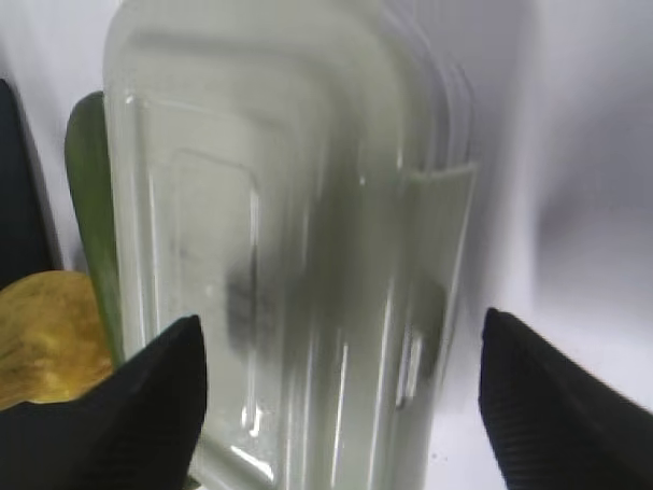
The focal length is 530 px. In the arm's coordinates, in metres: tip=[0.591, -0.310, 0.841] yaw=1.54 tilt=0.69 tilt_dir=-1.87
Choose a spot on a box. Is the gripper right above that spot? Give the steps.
Box: at (290, 215)
Where the gripper would land: (341, 349)
Offset right in the image ≈ -0.004 m
Offset up in the image ≈ 0.033 m
Image right, in the arm's axes = (cos(yaw), sin(yaw)) = (cos(1.54), sin(1.54)) = (0.031, 1.000)
Image up, in the arm's axes = (-sin(yaw), cos(yaw)) = (-1.000, 0.031)
Move = offset right × image right + offset up × image up = -0.004 × (0.031, 1.000) + 0.033 × (-1.000, 0.031) = (-0.033, -0.003) m
New position = tip + move = (0.591, -0.310) + (-0.033, -0.003) = (0.558, -0.313) m
Distance to move = √((-0.033)² + (-0.003)²) = 0.033 m
Lined up (within 0.02 m)? 0.033 ≥ 0.02, so no
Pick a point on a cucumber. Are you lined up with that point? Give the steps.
Cucumber: at (88, 205)
Where the gripper would land: (341, 349)
Offset right in the image ≈ -0.136 m
Offset up in the image ≈ 0.015 m
Image right, in the arm's axes = (cos(yaw), sin(yaw)) = (cos(1.54), sin(1.54)) = (0.031, 1.000)
Image up, in the arm's axes = (-sin(yaw), cos(yaw)) = (-1.000, 0.031)
Move = offset right × image right + offset up × image up = -0.136 × (0.031, 1.000) + 0.015 × (-1.000, 0.031) = (-0.019, -0.136) m
New position = tip + move = (0.591, -0.310) + (-0.019, -0.136) = (0.572, -0.446) m
Distance to move = √((-0.019)² + (-0.136)²) = 0.137 m
Lined up (within 0.02 m)? 0.137 ≥ 0.02, so no
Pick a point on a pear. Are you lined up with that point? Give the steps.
Pear: at (43, 334)
Where the gripper would land: (341, 349)
Offset right in the image ≈ -0.180 m
Offset up in the image ≈ -0.050 m (measured parallel to the ground, though from here the point appears above the landing spot)
Image right, in the arm's axes = (cos(yaw), sin(yaw)) = (cos(1.54), sin(1.54)) = (0.031, 1.000)
Image up, in the arm's axes = (-sin(yaw), cos(yaw)) = (-1.000, 0.031)
Move = offset right × image right + offset up × image up = -0.180 × (0.031, 1.000) + (-0.050) × (-1.000, 0.031) = (0.044, -0.182) m
New position = tip + move = (0.591, -0.310) + (0.044, -0.182) = (0.635, -0.492) m
Distance to move = √(0.044² + (-0.182)²) = 0.187 m
Lined up (within 0.02 m)? 0.187 ≥ 0.02, so no
